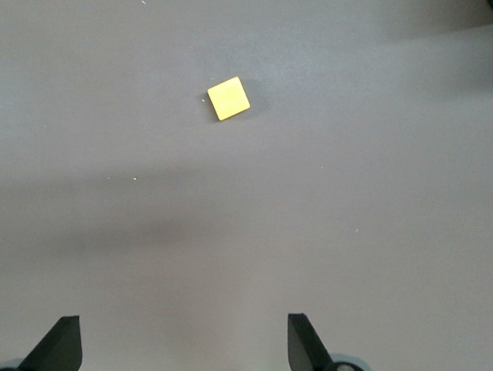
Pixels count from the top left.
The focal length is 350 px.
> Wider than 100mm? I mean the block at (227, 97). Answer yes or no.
no
